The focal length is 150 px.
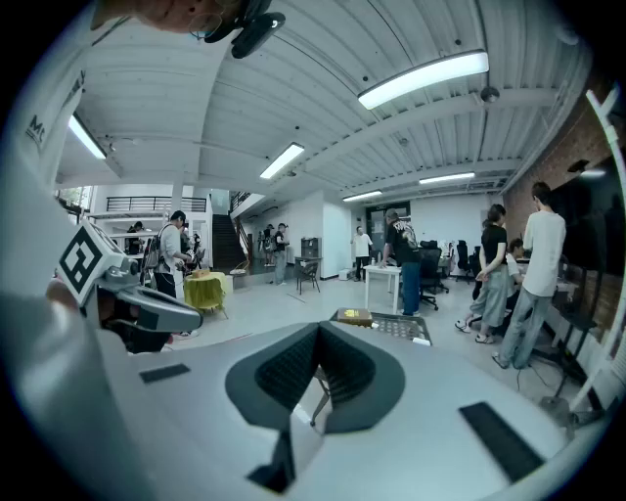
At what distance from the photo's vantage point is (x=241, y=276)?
354.9cm

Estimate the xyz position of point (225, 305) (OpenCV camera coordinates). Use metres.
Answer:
(-1.745, 1.068, 2.422)

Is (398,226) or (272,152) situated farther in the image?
(272,152)

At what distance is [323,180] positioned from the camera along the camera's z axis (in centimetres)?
376.0

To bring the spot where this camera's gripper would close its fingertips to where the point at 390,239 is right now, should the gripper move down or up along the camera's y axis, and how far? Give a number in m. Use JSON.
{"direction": "up", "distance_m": 0.196}

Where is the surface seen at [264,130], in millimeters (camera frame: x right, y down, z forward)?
(-811, -1801, 1816)

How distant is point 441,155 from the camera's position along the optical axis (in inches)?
84.12

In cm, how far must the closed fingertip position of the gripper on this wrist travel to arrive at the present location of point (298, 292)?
343.6

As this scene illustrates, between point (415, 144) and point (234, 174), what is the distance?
3963 millimetres

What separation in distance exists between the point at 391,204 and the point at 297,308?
193.42 inches

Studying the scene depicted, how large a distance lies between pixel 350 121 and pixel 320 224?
2.954 m

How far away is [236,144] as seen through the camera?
201.7 centimetres

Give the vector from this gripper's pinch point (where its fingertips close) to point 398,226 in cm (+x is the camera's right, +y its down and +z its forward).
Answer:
(112.6, -36.8, 178.8)

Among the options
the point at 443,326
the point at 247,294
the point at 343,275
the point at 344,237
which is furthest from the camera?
the point at 344,237

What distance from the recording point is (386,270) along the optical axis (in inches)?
80.31

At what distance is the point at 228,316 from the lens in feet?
6.715

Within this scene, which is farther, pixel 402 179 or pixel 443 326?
pixel 402 179

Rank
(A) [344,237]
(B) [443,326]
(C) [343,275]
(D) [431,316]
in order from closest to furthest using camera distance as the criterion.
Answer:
(B) [443,326] < (D) [431,316] < (C) [343,275] < (A) [344,237]

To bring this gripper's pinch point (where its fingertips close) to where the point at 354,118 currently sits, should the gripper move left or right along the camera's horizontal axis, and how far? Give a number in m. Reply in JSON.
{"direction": "right", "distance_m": 0.518}

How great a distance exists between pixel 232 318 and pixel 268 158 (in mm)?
3001

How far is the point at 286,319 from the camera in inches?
83.41

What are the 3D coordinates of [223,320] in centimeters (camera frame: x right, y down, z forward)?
(-144.3, 108.9, 190.4)

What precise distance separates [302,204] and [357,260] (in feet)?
8.418

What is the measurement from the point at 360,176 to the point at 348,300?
3.106 m

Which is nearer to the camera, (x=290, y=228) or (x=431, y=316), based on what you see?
(x=431, y=316)

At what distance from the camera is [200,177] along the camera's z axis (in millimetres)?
2783

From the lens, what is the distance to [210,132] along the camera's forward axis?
1.593 metres
